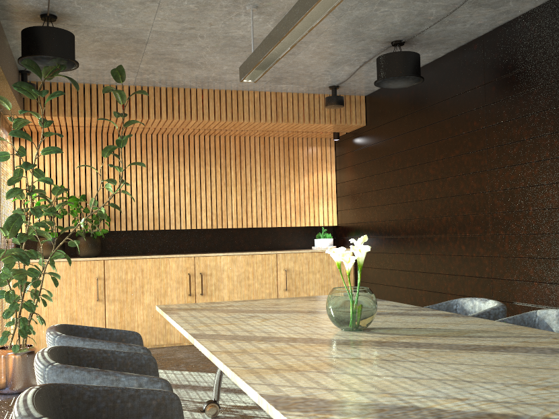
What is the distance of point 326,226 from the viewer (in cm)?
991

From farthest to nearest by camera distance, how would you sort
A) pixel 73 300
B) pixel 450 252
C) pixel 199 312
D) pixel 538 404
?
pixel 73 300 → pixel 450 252 → pixel 199 312 → pixel 538 404

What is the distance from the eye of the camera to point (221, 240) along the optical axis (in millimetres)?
9341

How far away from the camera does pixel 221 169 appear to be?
9216 millimetres

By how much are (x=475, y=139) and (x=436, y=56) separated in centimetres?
121

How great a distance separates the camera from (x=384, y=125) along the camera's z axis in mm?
8220

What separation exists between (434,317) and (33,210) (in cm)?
372

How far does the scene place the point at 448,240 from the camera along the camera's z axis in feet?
22.4

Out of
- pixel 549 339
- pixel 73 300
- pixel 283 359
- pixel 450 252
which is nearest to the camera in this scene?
pixel 283 359

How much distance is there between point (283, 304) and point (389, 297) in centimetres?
361

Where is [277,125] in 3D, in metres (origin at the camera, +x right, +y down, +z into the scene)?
(-0.04, -1.19, 8.51)

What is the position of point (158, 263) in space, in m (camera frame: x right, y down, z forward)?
(-1.68, 0.74, 8.22)

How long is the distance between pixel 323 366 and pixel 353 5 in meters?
3.76

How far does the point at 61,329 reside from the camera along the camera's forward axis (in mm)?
3885

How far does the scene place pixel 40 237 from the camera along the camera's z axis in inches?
335

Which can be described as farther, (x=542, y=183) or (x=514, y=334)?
(x=542, y=183)

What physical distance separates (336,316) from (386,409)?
1493mm

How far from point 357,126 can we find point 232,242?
264 cm

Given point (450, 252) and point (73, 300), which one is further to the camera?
point (73, 300)

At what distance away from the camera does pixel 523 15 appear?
567cm

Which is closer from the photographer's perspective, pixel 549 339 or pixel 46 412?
pixel 46 412

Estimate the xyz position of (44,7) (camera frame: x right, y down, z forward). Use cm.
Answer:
(-200, -173, 508)

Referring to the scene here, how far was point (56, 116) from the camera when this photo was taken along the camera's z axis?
24.3ft
